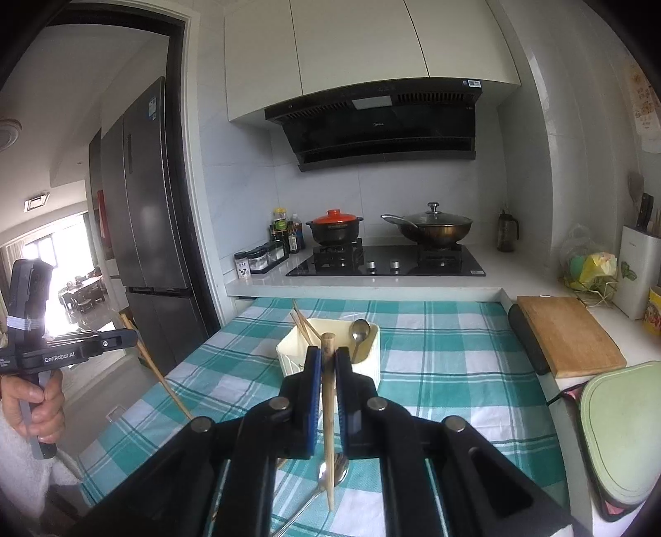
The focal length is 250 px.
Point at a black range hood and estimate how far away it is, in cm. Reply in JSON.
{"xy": [407, 118], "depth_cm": 88.6}
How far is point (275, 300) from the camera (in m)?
0.921
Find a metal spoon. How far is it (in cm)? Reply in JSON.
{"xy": [341, 465], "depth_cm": 29.6}
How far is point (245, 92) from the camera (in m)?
0.853
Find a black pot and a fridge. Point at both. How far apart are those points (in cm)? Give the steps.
Black pot: pixel (336, 234), depth ≈ 104.0 cm
Fridge: pixel (173, 321), depth ≈ 118.0 cm
Gap across the image ≈ 95.4 cm
Depth gap = 118.0 − 104.0 = 14.0 cm
Total distance = √(gap across the image² + depth gap²) = √(95.4² + 14.0²) = 96.4 cm
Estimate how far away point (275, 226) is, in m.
1.299
